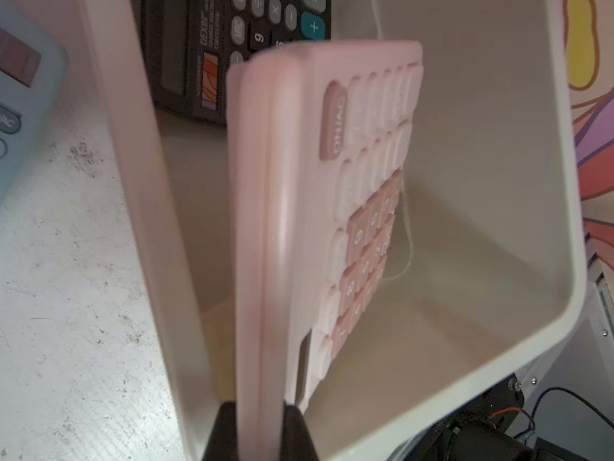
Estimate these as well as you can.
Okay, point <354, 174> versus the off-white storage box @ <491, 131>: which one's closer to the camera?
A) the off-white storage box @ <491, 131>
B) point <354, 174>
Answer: B) point <354, 174>
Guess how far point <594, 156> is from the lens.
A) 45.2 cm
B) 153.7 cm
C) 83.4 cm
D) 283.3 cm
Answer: A) 45.2 cm
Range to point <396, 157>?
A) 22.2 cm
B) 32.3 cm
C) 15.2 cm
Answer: C) 15.2 cm
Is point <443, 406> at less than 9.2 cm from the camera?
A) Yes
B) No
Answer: B) No
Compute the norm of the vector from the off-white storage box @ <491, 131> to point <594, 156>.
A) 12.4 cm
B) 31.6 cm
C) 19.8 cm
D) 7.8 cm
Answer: B) 31.6 cm
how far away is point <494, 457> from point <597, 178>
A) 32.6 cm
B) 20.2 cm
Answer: A) 32.6 cm
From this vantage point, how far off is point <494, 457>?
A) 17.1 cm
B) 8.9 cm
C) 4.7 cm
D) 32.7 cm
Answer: D) 32.7 cm
